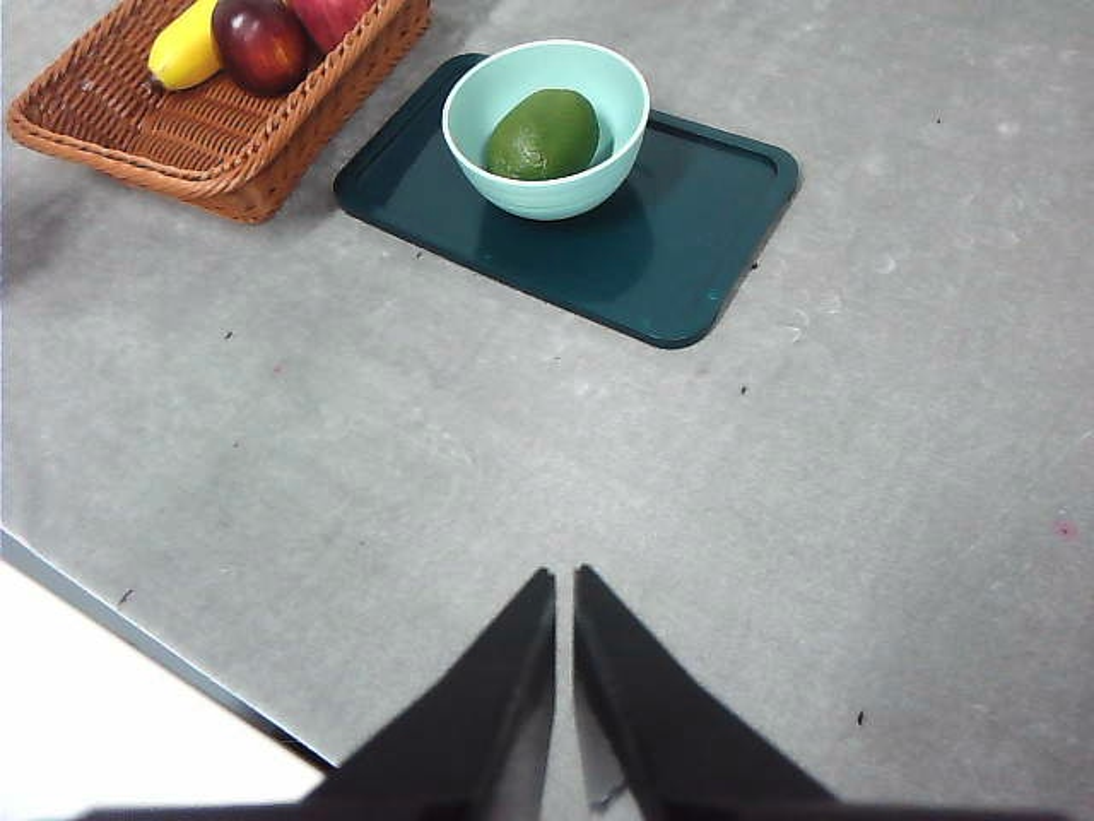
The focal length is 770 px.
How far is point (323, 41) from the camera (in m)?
0.54
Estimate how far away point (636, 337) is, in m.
0.43
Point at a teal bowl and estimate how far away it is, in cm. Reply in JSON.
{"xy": [590, 187], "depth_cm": 42.7}
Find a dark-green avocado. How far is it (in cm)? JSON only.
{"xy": [544, 135], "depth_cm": 44.3}
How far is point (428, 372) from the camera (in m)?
0.43
